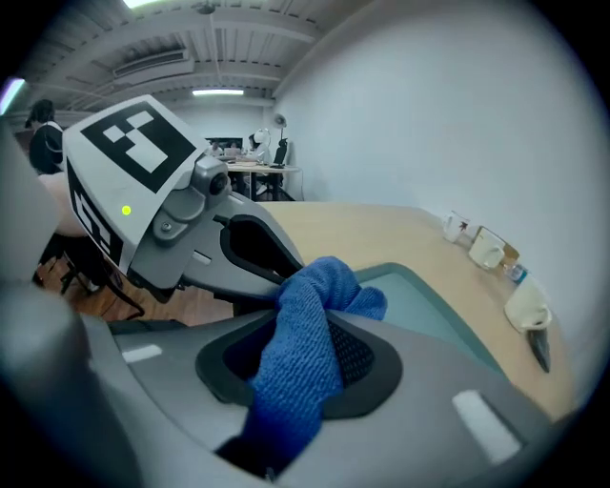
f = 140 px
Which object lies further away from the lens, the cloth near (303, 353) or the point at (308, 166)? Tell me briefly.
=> the point at (308, 166)
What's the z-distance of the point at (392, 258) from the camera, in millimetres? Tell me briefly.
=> Depth: 240 millimeters.
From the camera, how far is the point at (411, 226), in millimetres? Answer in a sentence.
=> Its depth is about 407 millimeters.
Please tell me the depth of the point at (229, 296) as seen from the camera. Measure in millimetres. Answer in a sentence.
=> It's 90 millimeters away.
